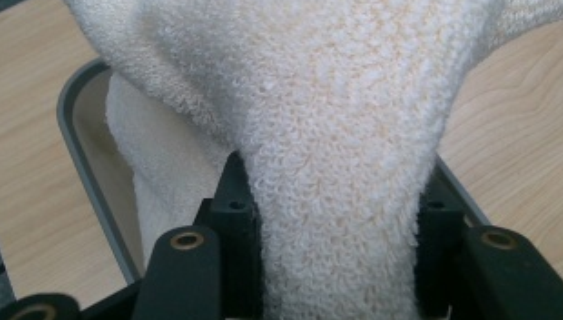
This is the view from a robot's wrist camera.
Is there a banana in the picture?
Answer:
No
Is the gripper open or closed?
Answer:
Partly open, with cloth between the jaws
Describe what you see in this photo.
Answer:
Pale, fluffy terry cloth sits between the black jaws of a gripper, above a grey-rimmed container on a light wood-grain surface.
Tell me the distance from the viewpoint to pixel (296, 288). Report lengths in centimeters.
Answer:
~7.1cm.
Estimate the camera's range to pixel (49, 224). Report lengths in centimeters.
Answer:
~32.9cm.
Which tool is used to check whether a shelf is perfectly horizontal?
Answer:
A spirit level
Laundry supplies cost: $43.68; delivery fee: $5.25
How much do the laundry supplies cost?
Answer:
$43.68
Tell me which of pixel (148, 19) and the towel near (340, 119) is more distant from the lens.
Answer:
Pixel (148, 19).
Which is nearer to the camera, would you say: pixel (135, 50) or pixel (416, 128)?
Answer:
Pixel (416, 128).
